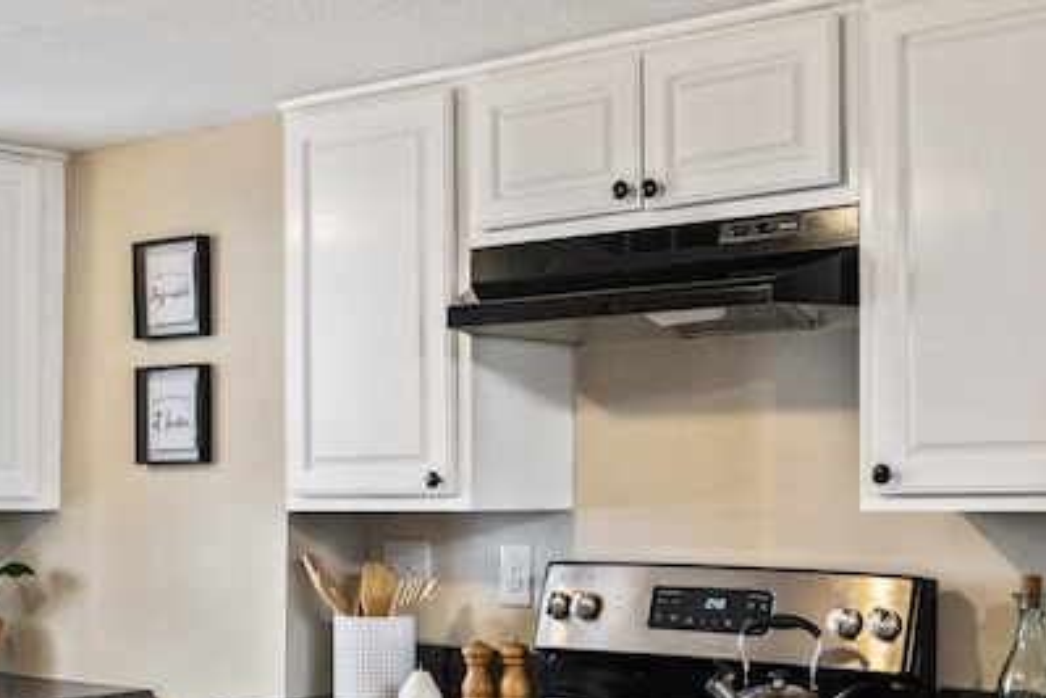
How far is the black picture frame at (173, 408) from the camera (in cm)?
377.3
